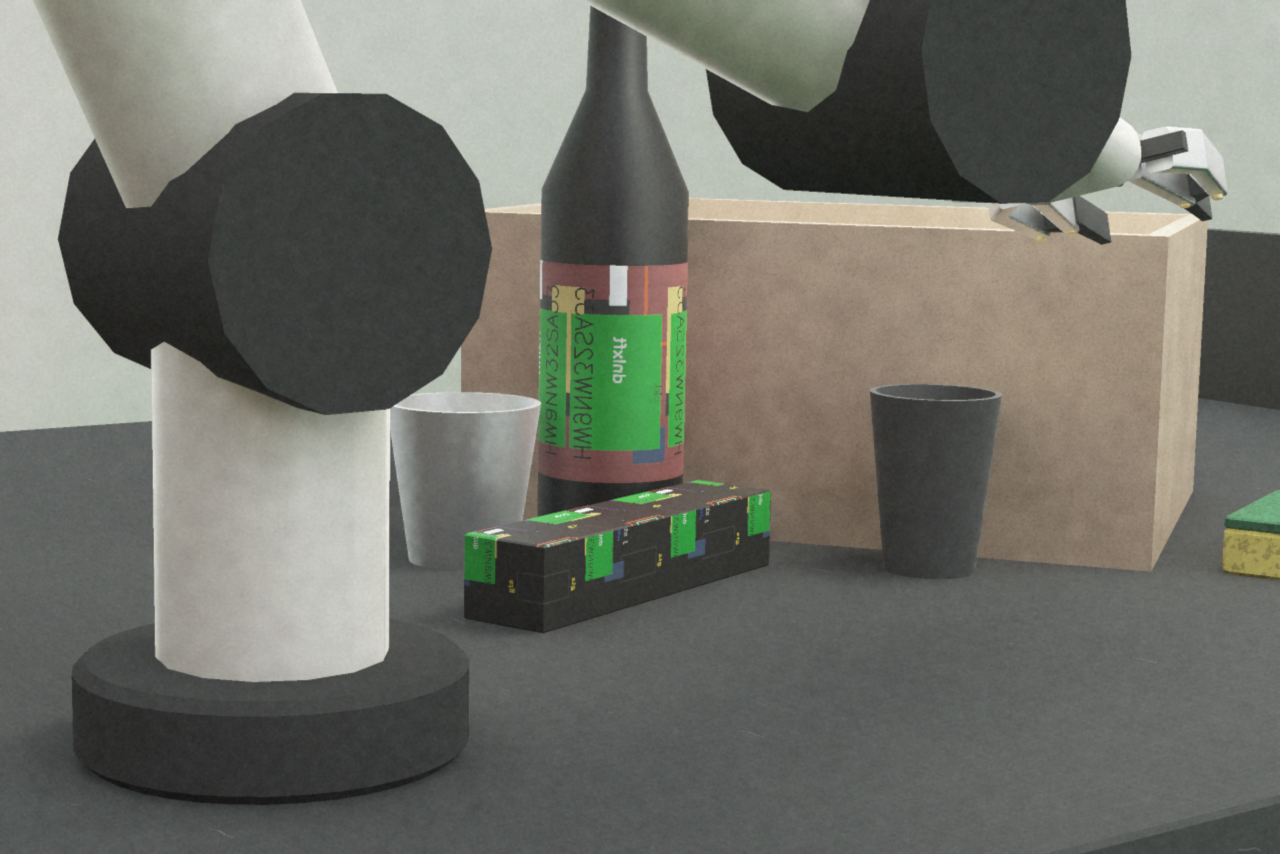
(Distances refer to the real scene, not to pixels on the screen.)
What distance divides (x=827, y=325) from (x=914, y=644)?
0.250 m

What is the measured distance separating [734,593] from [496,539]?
0.137m

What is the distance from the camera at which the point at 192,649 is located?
2.490 feet

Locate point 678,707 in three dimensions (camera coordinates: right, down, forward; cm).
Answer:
(1.5, 10.8, 86.2)

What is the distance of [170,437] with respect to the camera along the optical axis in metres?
0.755

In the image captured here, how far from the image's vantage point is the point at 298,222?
2.340 feet

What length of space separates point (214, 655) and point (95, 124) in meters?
0.181

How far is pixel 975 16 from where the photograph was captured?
757 mm

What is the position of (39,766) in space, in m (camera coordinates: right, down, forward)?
(-0.207, 0.117, 0.771)

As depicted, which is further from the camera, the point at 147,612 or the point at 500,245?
the point at 500,245

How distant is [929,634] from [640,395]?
0.217m

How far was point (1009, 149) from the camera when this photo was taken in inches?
30.53

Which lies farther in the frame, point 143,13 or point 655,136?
point 655,136

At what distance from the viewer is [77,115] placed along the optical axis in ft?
17.164

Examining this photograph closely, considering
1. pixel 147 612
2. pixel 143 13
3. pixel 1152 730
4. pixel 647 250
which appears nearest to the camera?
pixel 143 13

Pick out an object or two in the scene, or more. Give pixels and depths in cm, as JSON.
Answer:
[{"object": "box", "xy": [613, 554], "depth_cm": 101.5}]

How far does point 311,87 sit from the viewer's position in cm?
73.4

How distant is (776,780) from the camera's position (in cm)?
77.1
